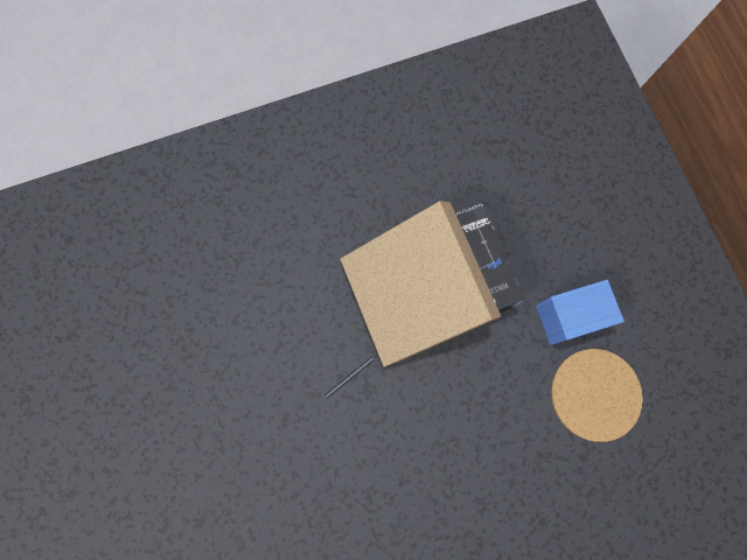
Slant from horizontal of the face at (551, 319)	90°
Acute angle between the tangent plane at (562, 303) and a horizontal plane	1°
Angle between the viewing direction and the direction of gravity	13°
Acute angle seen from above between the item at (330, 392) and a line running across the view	39°
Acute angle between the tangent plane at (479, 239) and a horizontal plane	0°
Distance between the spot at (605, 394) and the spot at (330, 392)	30cm
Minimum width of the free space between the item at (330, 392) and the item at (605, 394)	20cm
